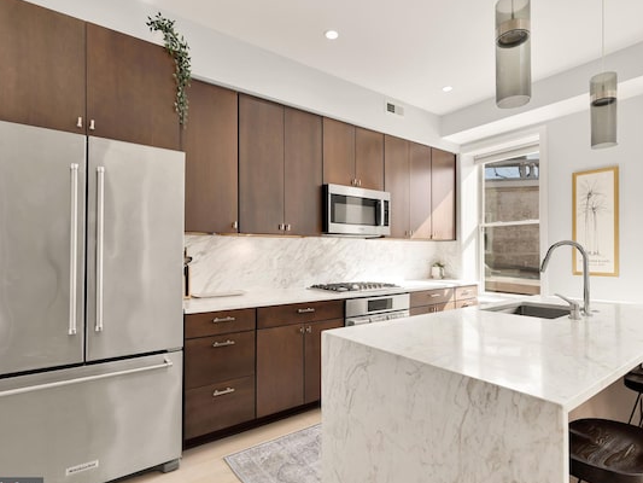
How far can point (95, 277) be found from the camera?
2.00m

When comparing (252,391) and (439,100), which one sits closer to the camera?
(252,391)

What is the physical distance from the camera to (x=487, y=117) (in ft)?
13.0

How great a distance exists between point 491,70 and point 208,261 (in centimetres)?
292

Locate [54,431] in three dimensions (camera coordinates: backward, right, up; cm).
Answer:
(-189, -124, -89)

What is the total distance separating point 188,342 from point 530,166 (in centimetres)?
387

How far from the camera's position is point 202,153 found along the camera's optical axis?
2.72 m

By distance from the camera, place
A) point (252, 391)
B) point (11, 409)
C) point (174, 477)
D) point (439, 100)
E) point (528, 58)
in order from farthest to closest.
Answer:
point (439, 100)
point (252, 391)
point (174, 477)
point (11, 409)
point (528, 58)

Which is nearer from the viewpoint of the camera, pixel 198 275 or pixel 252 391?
pixel 252 391

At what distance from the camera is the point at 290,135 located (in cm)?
322

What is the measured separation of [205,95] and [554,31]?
2.54 m

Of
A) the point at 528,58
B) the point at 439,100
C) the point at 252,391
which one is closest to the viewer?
the point at 528,58

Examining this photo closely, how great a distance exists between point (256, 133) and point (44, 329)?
1.86 meters

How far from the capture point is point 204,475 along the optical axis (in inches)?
85.3

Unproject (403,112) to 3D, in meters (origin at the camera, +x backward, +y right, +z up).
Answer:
(-4.06, 0.87, 1.36)

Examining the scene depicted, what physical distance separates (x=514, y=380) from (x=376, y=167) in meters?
3.08

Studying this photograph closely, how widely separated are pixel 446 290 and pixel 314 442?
6.87ft

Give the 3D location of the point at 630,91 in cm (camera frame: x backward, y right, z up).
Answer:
(-308, 257, 125)

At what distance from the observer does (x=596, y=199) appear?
134 inches

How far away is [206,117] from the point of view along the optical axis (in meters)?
2.76

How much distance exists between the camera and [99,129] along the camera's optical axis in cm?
220

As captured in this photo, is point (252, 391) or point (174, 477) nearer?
point (174, 477)

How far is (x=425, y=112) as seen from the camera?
4327 millimetres
